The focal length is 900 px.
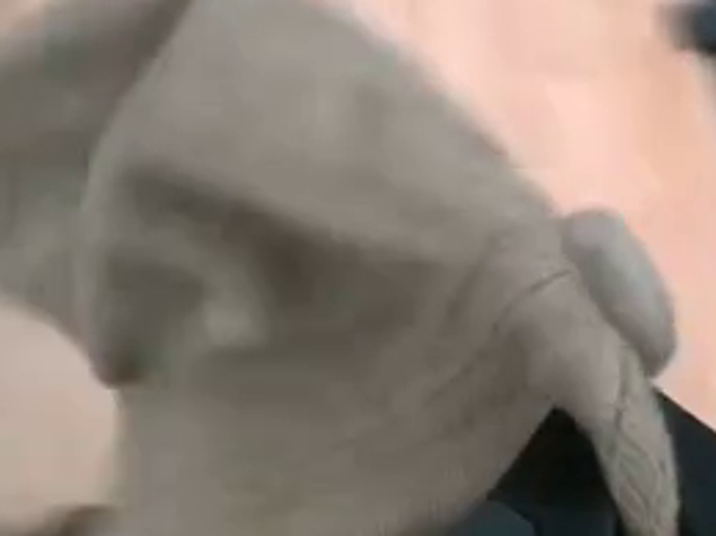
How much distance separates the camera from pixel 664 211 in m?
0.395

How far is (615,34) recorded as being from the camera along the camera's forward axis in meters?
0.437

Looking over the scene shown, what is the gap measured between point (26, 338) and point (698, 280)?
0.267 metres

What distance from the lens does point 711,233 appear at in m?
0.393

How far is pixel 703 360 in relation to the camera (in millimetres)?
363

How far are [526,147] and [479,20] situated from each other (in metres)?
0.073

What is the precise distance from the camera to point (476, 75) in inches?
16.27

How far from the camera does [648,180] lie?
40.1 cm

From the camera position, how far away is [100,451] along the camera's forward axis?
0.322 m

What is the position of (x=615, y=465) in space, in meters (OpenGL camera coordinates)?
(0.023, -0.018, -0.078)

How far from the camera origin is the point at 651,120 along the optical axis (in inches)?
16.42

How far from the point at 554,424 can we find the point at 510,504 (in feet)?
0.062

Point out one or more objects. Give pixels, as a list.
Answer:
- tan hat [283,269]

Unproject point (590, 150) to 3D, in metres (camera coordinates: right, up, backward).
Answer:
(0.108, 0.055, -0.404)
